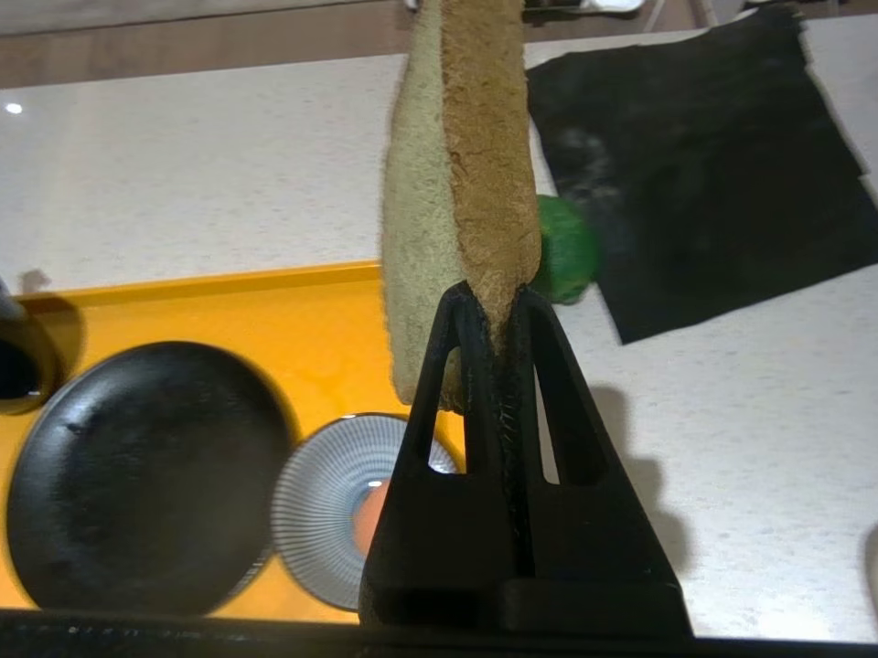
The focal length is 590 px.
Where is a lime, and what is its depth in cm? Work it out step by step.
Location: (572, 249)
Edges: (562, 303), (569, 201)
Apparent span = √((569 - 562)² + (303 - 201)²) = 102 px
True span ≈ 7.7 cm
Depth = focal length · true span / apparent span = 590 · 7.7 / 102 = 44.5 cm
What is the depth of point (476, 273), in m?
0.11
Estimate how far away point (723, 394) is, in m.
0.44
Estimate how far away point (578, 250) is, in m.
0.43
